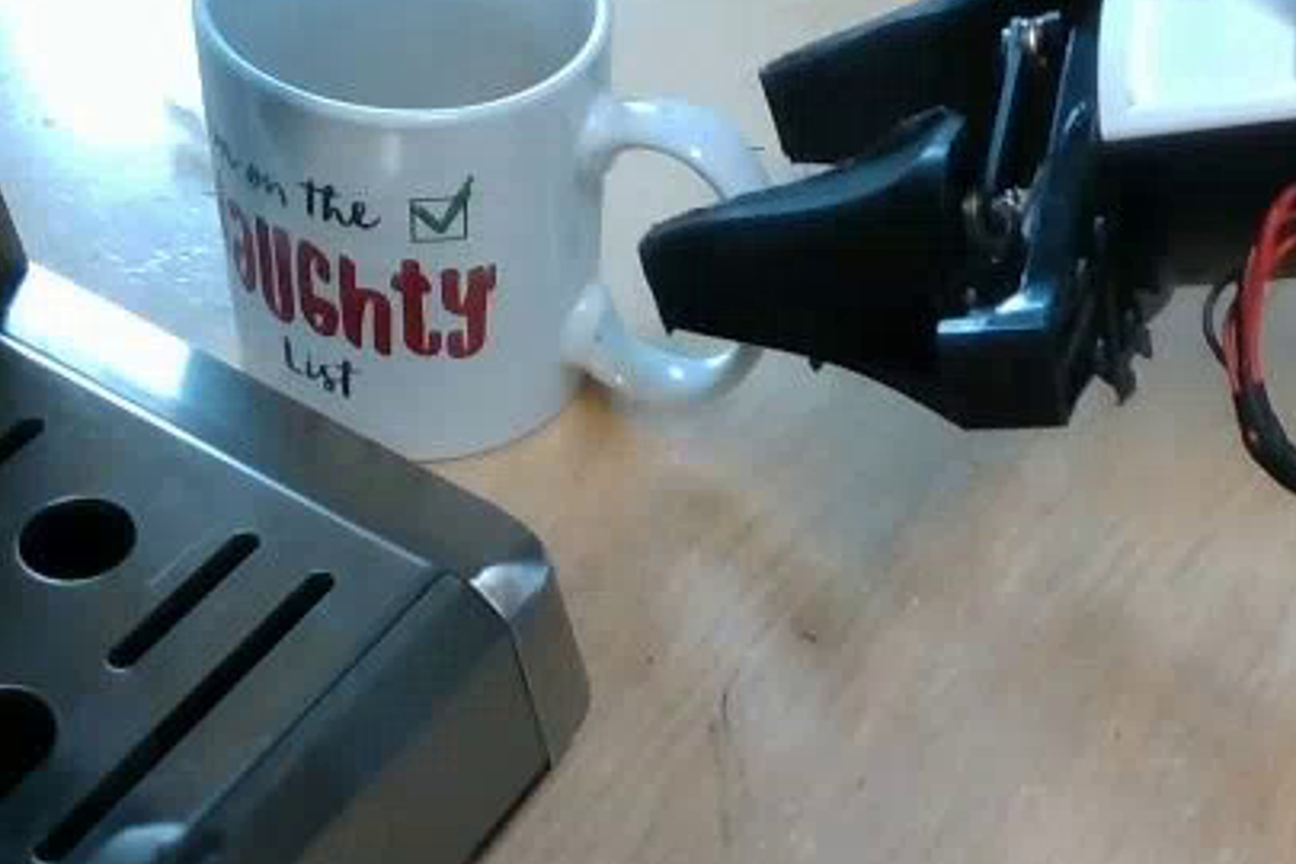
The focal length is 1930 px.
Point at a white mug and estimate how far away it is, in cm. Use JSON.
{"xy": [398, 177], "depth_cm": 36.4}
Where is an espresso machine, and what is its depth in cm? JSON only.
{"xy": [65, 657], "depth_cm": 31.1}
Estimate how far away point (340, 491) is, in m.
0.343
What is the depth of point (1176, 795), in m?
0.390
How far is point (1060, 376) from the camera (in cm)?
31.8
